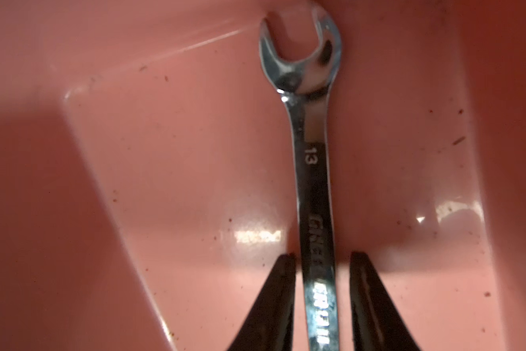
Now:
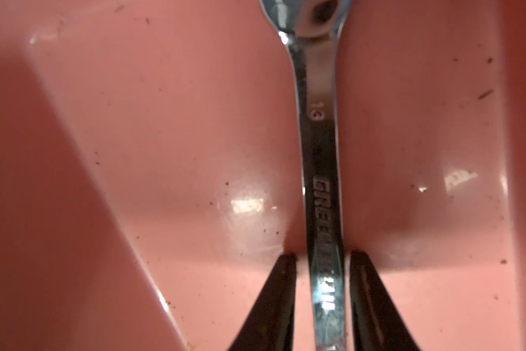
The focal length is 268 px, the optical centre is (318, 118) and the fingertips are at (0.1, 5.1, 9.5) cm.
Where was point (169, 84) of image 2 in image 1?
[184, 134]
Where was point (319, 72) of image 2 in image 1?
[313, 124]
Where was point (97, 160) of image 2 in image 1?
[115, 197]
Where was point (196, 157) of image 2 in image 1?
[205, 196]
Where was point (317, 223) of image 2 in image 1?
[311, 257]
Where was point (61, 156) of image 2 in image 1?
[87, 196]
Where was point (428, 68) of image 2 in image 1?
[409, 119]
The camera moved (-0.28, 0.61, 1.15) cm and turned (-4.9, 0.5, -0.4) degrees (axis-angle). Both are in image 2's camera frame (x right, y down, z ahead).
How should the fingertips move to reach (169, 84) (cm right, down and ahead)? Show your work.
Match in image 1: (184, 134)
Lens distortion: small, but non-square pixels can throw off triangulation
Depth ≈ 8.1 cm
Right of the camera = (x - centre x) × depth / focal length = (169 - 318) × 8.1 / 268 = -4.5 cm
Down from the camera = (y - centre y) × depth / focal length = (84 - 118) × 8.1 / 268 = -1.0 cm
From the fingertips = (right, down, depth) - fingertips = (-4.5, -1.0, 8.1) - (0.1, 5.1, 9.5) = (-4.6, -6.1, -1.4) cm
Between the fingers? no
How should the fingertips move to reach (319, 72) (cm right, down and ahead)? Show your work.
Match in image 1: (313, 124)
Lens distortion: small, but non-square pixels can throw off triangulation
Depth ≈ 7.6 cm
Right of the camera = (x - centre x) × depth / focal length = (319 - 318) × 7.6 / 268 = 0.0 cm
Down from the camera = (y - centre y) × depth / focal length = (72 - 118) × 7.6 / 268 = -1.3 cm
From the fingertips = (right, down, depth) - fingertips = (0.0, -1.3, 7.6) - (0.1, 5.1, 9.5) = (-0.1, -6.4, -1.9) cm
Between the fingers? no
